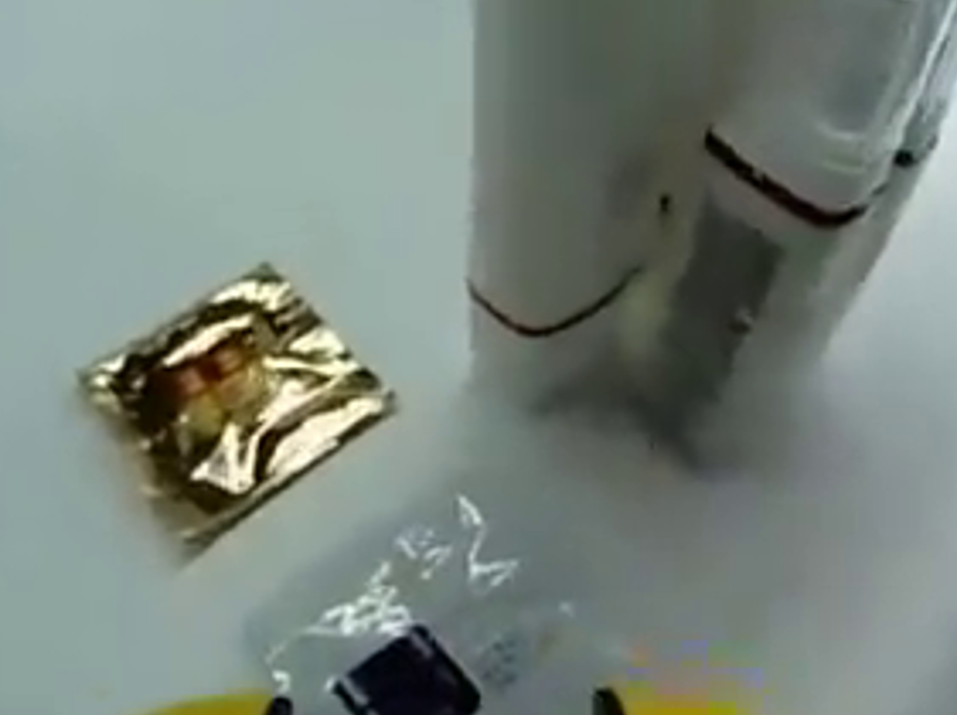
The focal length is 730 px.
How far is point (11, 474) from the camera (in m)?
0.161
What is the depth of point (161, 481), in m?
0.161
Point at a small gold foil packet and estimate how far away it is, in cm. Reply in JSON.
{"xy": [243, 393], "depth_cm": 17.6}
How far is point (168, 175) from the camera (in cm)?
23.0
